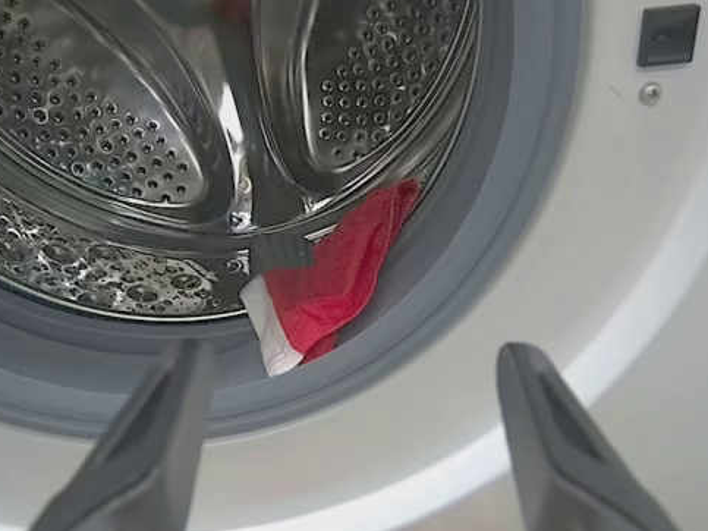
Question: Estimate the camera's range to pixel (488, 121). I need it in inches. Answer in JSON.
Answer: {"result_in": 11.1}

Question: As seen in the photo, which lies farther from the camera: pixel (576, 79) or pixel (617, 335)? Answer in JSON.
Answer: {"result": "pixel (617, 335)"}

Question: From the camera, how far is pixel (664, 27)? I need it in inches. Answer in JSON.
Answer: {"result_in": 10.3}

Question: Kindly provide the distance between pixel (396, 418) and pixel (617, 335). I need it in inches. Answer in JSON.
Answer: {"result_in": 4.3}

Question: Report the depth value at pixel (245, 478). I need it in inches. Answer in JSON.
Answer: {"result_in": 13.9}

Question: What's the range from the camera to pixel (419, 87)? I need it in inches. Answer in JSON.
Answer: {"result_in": 24.4}

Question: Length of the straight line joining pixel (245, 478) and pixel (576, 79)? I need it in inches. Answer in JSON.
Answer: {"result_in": 9.4}

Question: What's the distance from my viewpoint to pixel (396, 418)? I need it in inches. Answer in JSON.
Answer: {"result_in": 13.6}

